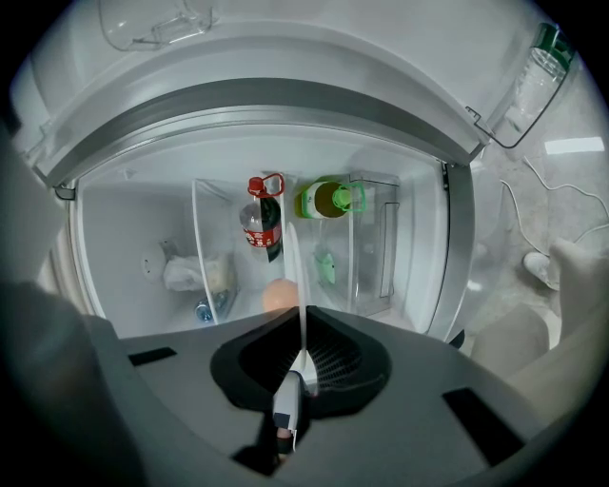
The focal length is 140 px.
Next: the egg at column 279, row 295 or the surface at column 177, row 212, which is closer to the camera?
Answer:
the egg at column 279, row 295
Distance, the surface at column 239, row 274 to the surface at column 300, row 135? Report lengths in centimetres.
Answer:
roughly 57.0 cm
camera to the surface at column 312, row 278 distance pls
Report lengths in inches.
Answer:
roughly 25.4 in
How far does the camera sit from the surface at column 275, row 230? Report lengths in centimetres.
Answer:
roughly 35.6 cm
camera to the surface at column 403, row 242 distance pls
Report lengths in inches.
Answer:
roughly 13.9 in
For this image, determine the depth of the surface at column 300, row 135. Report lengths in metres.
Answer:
roughly 0.172 m
